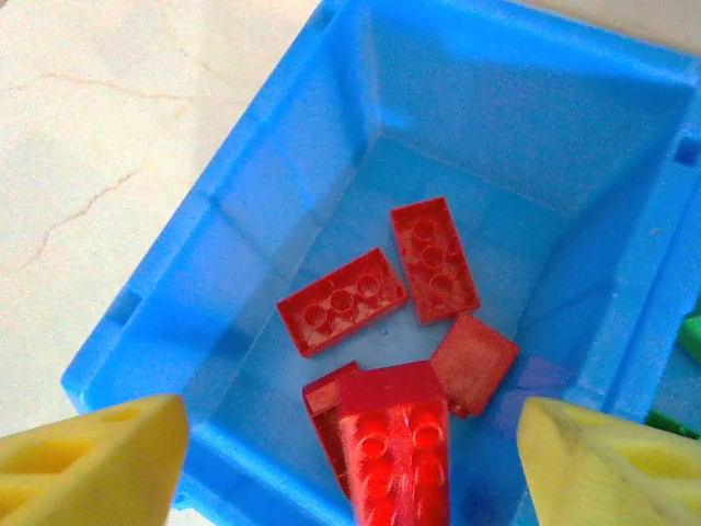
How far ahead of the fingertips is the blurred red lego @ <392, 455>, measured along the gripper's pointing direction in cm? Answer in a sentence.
Looking down the gripper's axis, the fingertips are behind the blurred red lego @ <392, 455> by 1.1 cm.
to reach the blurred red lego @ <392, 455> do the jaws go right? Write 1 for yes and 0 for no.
1
